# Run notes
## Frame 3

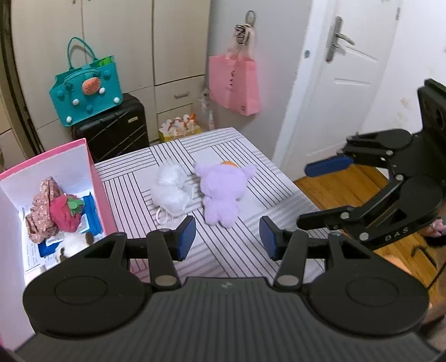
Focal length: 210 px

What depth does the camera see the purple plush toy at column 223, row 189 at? The purple plush toy at column 223, row 189 sits about 32.8 centimeters away.
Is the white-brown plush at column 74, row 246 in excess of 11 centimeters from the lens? yes
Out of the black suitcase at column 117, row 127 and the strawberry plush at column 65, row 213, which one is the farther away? The black suitcase lies farther out.
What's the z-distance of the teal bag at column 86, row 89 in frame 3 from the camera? Estimated at 62.5 centimeters.
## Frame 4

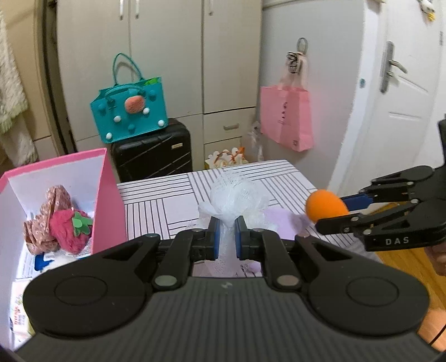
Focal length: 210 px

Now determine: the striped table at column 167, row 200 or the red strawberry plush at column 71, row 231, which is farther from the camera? The farther one is the striped table.
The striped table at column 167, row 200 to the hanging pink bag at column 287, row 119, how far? Best guess: 73.4 centimeters.
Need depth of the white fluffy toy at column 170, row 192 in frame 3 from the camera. About 30.6 centimeters from the camera.
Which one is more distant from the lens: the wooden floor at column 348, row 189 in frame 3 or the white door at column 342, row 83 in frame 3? Looks like the wooden floor.
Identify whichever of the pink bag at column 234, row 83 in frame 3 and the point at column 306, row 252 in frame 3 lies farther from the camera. The pink bag at column 234, row 83 in frame 3, it's more distant.
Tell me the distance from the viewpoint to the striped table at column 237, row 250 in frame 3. It's 29.8 centimeters away.
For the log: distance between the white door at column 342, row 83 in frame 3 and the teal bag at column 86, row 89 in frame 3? Best guess: 120.5 centimeters.
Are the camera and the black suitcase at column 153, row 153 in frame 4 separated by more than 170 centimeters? no
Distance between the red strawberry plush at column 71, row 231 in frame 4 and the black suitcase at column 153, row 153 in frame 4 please Around 68.2 centimeters, point to point.
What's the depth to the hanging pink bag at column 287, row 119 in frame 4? It's 89.7 centimeters away.
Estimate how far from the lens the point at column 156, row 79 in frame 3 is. About 104.1 centimeters from the camera.
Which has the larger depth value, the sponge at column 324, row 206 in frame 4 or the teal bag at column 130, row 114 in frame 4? the teal bag
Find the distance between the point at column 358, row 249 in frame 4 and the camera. 24.9 centimeters.
